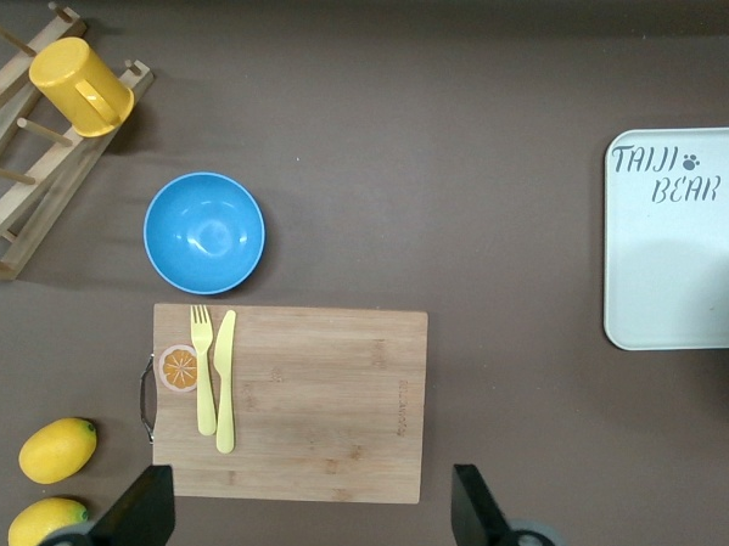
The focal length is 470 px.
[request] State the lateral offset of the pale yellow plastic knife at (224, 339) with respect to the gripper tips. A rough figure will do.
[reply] Left 133 mm
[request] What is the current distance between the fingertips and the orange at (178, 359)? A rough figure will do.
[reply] Around 447 mm
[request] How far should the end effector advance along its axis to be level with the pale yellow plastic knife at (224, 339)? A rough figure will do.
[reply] Around 402 mm
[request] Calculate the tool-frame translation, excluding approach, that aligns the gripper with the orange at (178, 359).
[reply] Left 190 mm / down 49 mm
